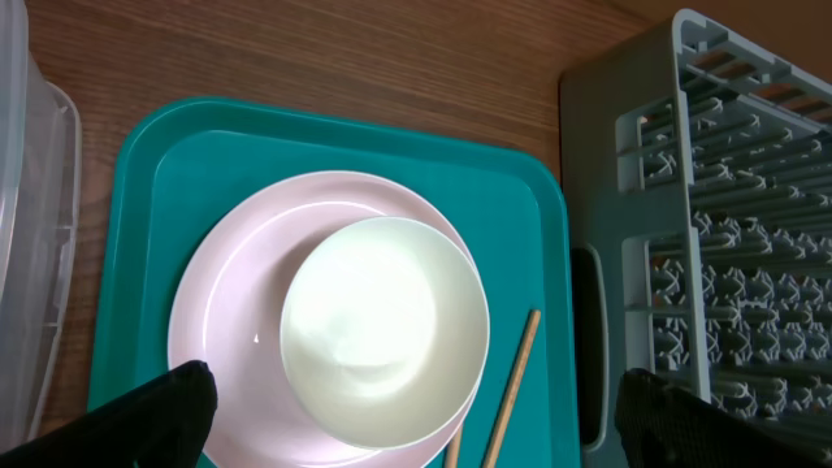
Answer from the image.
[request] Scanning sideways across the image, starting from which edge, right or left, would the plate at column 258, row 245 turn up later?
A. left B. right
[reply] B.
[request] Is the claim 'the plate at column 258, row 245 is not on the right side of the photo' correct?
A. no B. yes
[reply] B.
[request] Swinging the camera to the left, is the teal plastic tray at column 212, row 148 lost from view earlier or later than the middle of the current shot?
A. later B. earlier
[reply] A.
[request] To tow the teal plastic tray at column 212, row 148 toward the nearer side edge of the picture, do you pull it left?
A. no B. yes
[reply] B.
